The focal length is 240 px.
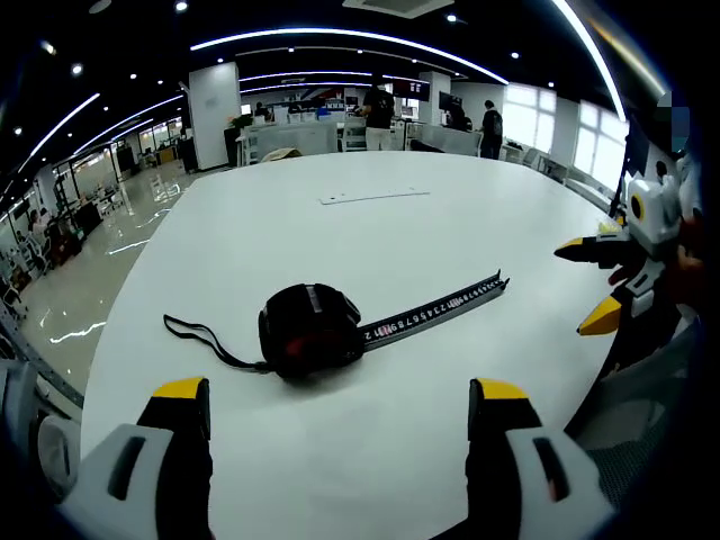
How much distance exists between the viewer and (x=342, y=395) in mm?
197

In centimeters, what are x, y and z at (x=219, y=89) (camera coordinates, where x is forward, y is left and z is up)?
(334.9, 274.3, 395.5)

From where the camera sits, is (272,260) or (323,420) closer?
(323,420)

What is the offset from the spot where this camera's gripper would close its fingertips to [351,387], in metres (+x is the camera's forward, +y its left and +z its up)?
(0.088, 0.001, -0.046)

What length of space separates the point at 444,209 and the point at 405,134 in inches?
135.36

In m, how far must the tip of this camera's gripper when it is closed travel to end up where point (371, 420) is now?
0.093

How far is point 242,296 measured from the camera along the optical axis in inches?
11.63

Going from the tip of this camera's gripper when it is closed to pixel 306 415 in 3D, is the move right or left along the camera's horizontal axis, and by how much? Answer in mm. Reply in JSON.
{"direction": "left", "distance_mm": 40}

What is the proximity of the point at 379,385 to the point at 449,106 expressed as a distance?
4.695m

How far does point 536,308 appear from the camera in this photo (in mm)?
269

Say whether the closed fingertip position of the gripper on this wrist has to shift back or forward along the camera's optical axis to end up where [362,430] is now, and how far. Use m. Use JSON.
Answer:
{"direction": "forward", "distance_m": 0.055}

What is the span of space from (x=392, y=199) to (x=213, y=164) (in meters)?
5.233

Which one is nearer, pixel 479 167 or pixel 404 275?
pixel 404 275

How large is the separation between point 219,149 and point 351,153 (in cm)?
464.2

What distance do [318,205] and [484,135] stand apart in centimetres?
395.5

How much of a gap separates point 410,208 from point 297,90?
6.408m

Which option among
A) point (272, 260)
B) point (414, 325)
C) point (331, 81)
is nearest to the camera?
point (414, 325)

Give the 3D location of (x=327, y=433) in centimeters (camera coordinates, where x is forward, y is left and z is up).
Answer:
(16.8, 1.7, -13.4)

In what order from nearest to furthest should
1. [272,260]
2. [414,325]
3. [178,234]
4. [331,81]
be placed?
1. [414,325]
2. [272,260]
3. [178,234]
4. [331,81]

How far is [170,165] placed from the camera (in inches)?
164.31

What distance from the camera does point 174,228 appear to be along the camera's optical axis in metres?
0.467

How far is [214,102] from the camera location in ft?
11.385

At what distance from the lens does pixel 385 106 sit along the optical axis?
2.529m

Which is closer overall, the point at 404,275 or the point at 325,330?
the point at 325,330

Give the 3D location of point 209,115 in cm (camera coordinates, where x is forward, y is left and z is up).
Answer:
(357.6, 295.1, 339.5)

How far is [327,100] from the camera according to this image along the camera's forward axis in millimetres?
4727

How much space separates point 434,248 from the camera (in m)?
0.385
